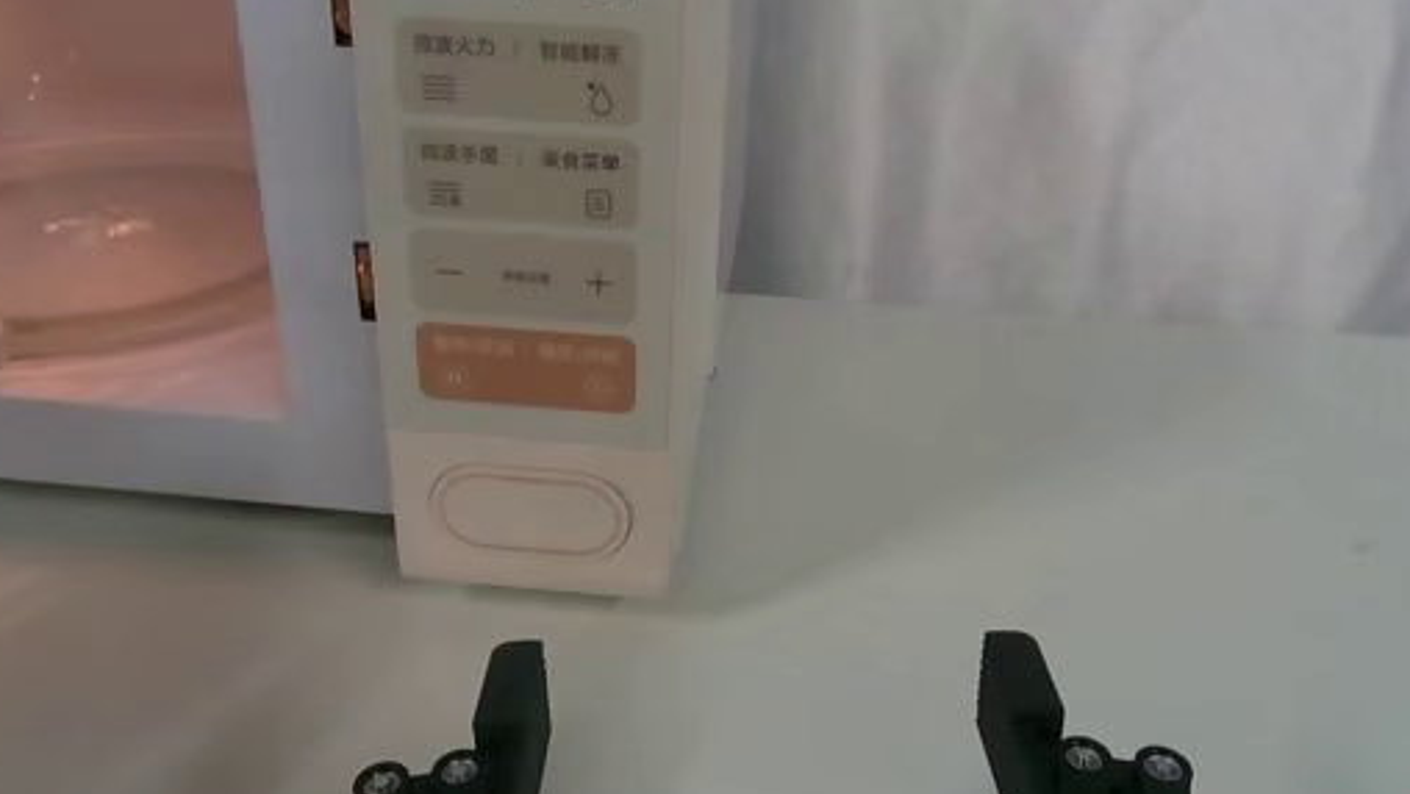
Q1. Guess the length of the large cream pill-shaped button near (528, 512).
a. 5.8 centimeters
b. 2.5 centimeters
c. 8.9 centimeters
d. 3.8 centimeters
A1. a. 5.8 centimeters

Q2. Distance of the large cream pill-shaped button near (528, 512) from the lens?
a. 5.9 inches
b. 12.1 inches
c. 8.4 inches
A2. b. 12.1 inches

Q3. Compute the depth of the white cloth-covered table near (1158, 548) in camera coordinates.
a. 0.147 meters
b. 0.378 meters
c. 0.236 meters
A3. b. 0.378 meters

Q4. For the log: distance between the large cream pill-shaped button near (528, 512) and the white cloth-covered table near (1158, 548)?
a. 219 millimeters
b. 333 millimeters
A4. a. 219 millimeters

